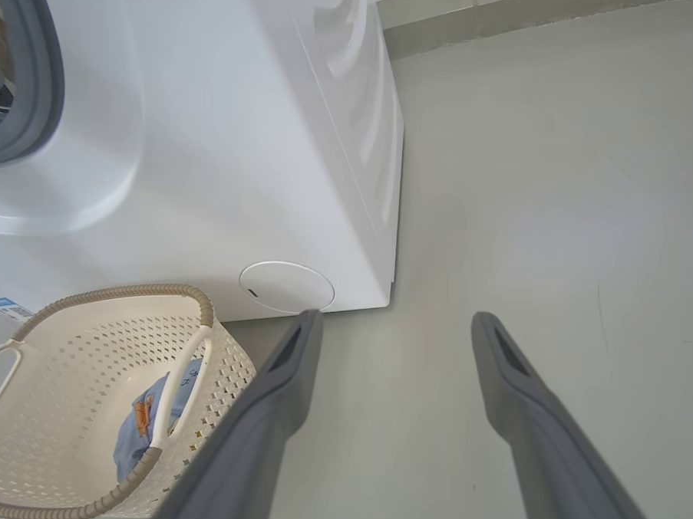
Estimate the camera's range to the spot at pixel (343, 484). approx. 36.8 centimetres
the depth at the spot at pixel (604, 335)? approx. 36.0 centimetres
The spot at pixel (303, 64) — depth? approx. 27.1 centimetres
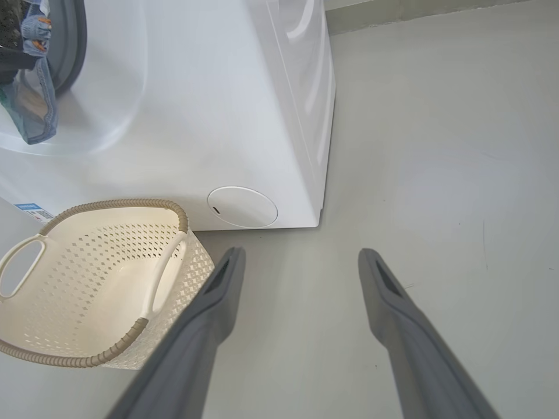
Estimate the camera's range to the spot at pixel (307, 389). approx. 34.1 centimetres
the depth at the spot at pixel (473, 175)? approx. 44.1 centimetres
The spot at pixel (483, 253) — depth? approx. 36.7 centimetres
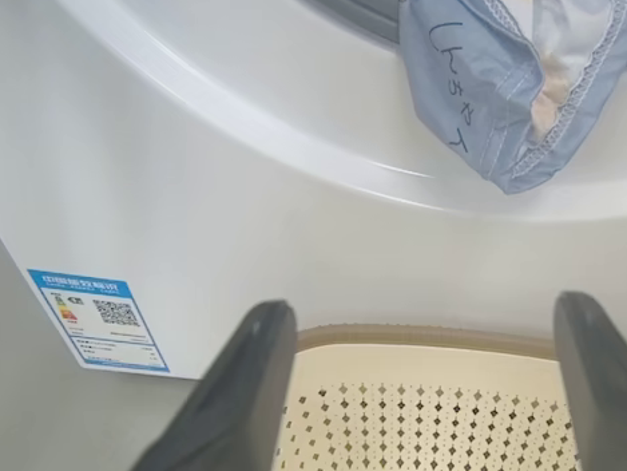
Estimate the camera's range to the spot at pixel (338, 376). approx. 42.6 centimetres
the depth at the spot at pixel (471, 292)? approx. 39.0 centimetres
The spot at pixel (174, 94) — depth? approx. 33.3 centimetres
